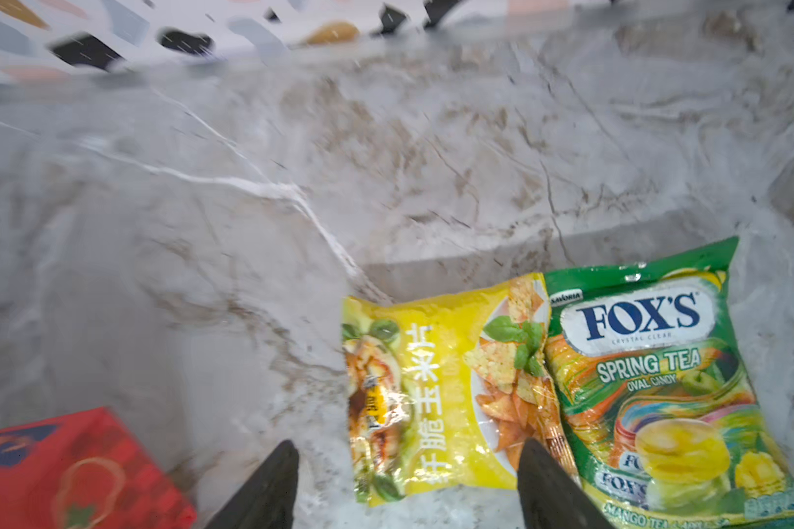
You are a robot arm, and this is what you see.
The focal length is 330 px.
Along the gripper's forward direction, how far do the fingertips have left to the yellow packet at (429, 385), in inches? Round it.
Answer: 4 in
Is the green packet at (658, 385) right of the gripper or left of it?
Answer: right
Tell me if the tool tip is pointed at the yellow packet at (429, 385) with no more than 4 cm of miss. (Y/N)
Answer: N
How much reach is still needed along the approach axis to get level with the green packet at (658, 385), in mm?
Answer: 87 mm
